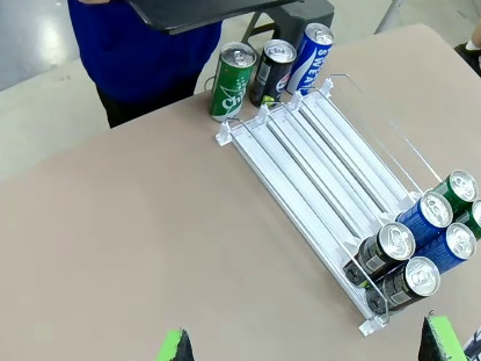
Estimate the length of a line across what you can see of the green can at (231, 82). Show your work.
Actual size: about 4.9 cm
Edge pixels: (216, 77), (247, 87)
Apparent size = sqrt((247 - 216)^2 + (87 - 77)^2) = 33 px
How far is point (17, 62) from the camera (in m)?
1.619
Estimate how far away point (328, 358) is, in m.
0.555
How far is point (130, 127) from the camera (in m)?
0.619
